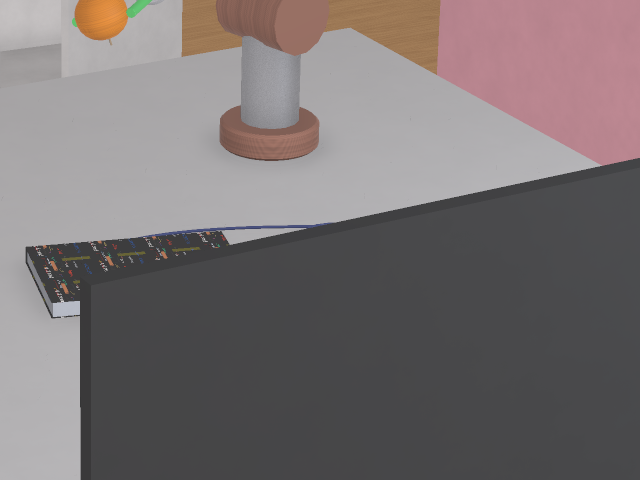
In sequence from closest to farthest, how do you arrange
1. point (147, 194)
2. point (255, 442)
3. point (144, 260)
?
point (255, 442) → point (144, 260) → point (147, 194)

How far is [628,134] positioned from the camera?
3933 mm

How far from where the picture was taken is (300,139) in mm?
3694

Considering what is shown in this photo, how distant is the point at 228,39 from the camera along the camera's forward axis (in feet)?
19.814

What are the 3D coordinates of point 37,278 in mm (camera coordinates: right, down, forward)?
(-325, 44, 3316)

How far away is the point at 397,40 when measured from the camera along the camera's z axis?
19.903 ft

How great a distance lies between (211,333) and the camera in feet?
8.122

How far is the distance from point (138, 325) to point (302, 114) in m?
1.350

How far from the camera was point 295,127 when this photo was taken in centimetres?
371.0

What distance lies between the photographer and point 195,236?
341.1 cm

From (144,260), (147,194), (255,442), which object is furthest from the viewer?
(147,194)

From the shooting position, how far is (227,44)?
6.010 m

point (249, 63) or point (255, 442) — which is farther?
point (249, 63)

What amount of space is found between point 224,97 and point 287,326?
1416 millimetres

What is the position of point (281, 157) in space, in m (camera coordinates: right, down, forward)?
(-0.049, -0.106, 3.691)

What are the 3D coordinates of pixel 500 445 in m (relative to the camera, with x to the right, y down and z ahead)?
(0.169, 0.193, 2.704)

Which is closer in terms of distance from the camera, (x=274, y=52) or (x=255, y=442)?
(x=255, y=442)

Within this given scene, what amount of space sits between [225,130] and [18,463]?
2.941 feet

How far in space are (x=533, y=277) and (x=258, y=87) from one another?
1.093 metres

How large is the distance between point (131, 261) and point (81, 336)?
91.4 centimetres

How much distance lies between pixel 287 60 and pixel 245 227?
288 mm

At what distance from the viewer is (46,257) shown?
3.340 metres
